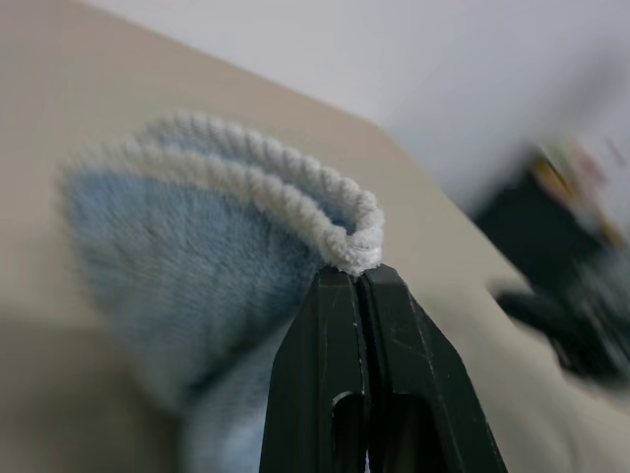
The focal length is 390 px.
Input: Which of the spot at column 301, row 313 and the spot at column 217, row 290 is the camera farther from?
Output: Of the spot at column 301, row 313 and the spot at column 217, row 290, the one with the larger depth is the spot at column 217, row 290.
Input: Find the distance between the spot at column 294, row 172 and the spot at column 217, row 290.
Output: As the crow flies, the spot at column 294, row 172 to the spot at column 217, row 290 is 3.9 cm.
Input: From the camera's point of view, is the spot at column 145, row 206 more than 5 cm away? (Y/N)
Output: Y.
Input: So which is further, the spot at column 368, row 452 or the spot at column 294, row 172?
Output: When the spot at column 368, row 452 and the spot at column 294, row 172 are compared by camera distance, the farther is the spot at column 294, row 172.
Input: What's the distance to the spot at column 220, row 187 from the camera position?
Output: The depth of the spot at column 220, row 187 is 10.0 cm.
Input: What's the distance from my viewpoint to the spot at column 393, row 303?
Output: The spot at column 393, row 303 is at a depth of 7.4 cm.
